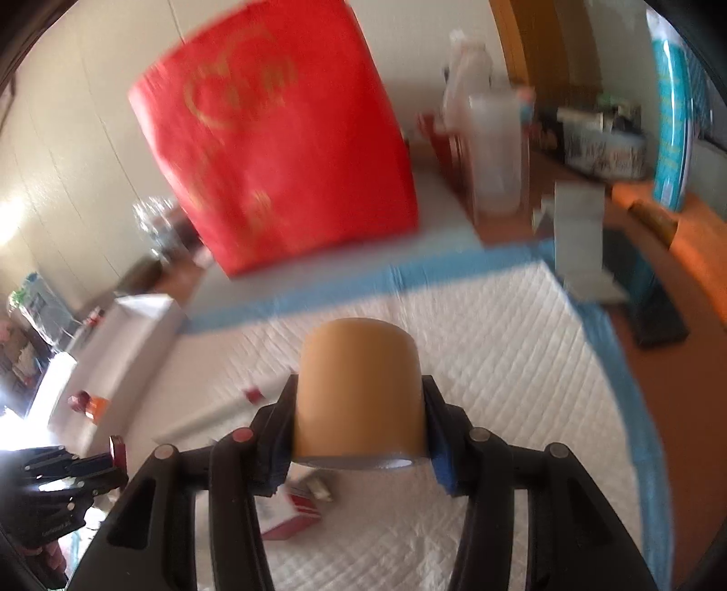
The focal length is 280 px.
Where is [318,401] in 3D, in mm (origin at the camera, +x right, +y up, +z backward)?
(-14, -30, -85)

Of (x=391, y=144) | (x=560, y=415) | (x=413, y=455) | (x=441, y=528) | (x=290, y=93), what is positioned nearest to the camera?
(x=413, y=455)

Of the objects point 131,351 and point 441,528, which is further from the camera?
point 131,351

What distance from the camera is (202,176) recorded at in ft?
0.79

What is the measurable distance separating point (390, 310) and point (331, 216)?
11.6 centimetres

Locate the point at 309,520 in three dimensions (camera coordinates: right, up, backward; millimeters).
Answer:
(-30, -122, -125)

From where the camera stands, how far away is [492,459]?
62 millimetres

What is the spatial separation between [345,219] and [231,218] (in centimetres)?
13.0

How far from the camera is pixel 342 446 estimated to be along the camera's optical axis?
0.07 metres

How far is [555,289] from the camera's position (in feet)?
0.64

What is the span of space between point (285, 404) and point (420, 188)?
15.29 inches

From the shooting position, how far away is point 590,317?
0.538ft

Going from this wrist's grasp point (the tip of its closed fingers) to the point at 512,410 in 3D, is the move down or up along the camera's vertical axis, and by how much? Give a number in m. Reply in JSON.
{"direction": "down", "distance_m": 0.028}

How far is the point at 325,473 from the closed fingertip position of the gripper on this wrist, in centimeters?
7.5

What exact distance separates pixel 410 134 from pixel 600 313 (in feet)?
2.01

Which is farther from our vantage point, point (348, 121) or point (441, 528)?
point (348, 121)

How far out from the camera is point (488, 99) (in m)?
0.20

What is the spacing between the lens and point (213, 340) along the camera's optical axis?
0.908 feet

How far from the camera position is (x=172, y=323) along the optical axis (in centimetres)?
30.0

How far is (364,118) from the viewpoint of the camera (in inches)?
8.18

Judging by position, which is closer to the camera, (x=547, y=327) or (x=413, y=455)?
(x=413, y=455)

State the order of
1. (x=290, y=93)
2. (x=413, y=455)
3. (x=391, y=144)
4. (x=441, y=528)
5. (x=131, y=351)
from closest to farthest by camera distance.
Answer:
(x=413, y=455) → (x=441, y=528) → (x=290, y=93) → (x=391, y=144) → (x=131, y=351)

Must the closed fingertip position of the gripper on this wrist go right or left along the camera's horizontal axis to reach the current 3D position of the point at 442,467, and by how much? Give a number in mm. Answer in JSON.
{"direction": "right", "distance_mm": 23}

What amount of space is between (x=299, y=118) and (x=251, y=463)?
255 mm

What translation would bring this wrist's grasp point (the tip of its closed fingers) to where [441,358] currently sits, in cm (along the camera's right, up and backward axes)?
(5.6, 0.0, -6.2)

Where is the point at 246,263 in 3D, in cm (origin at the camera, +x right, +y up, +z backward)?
(-14.5, 5.4, -32.9)

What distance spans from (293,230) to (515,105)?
27.0cm
